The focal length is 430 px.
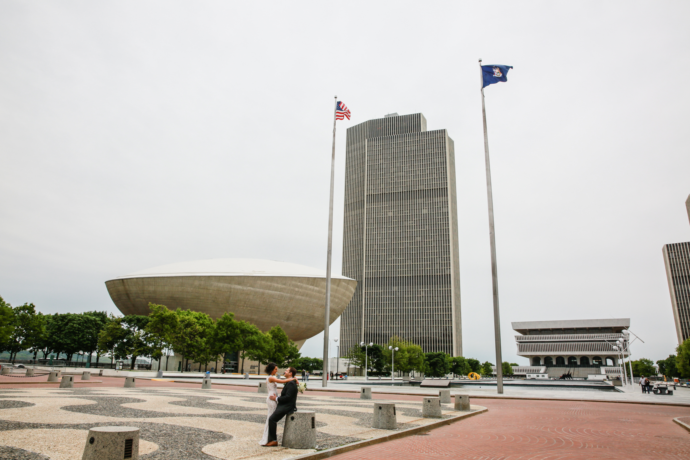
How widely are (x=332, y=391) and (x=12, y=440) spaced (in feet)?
70.3

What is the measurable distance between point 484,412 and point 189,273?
229 feet

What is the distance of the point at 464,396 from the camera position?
14789 millimetres

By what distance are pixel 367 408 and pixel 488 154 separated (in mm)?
21092

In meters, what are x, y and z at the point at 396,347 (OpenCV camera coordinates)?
(9.42, 21.35, 78.06)

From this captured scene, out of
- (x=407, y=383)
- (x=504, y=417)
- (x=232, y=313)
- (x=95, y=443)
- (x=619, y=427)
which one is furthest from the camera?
(x=232, y=313)

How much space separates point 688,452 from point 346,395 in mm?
17494

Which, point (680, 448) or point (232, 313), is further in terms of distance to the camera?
point (232, 313)

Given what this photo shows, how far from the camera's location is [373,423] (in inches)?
392

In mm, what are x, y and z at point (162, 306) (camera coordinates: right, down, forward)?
(-25158, 10611, 59094)

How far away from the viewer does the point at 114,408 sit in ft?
38.9

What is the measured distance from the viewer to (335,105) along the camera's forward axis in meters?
33.3

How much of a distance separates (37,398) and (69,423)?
20.3 feet

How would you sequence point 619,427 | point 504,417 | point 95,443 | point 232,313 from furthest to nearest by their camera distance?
1. point 232,313
2. point 504,417
3. point 619,427
4. point 95,443

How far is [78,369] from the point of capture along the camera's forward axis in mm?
51156

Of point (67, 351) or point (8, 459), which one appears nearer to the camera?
point (8, 459)

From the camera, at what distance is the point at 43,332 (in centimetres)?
6394

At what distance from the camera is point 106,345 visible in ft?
194

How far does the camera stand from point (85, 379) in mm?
26250

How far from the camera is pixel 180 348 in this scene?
56438mm

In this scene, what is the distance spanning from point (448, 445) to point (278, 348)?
187 feet

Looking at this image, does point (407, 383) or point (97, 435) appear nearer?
point (97, 435)

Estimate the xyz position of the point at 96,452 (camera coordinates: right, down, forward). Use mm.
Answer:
(-2945, 2633, 5082)
